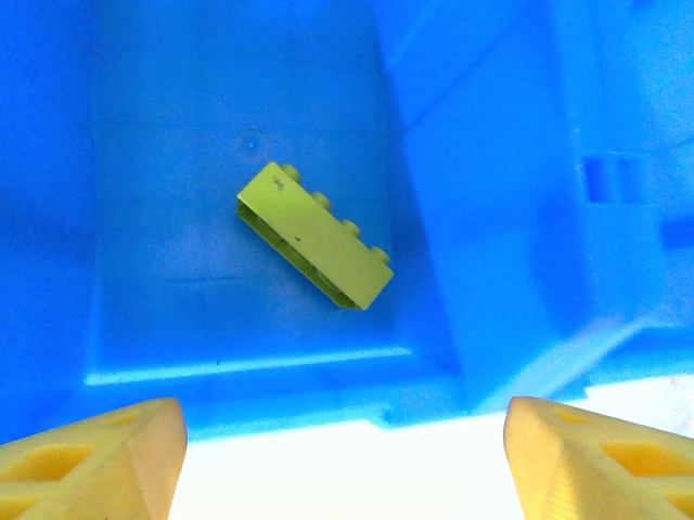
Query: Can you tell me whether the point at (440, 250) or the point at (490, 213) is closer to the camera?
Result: the point at (490, 213)
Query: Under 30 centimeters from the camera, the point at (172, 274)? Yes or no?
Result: yes
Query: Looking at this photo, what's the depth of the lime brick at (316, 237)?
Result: 15.8 centimeters
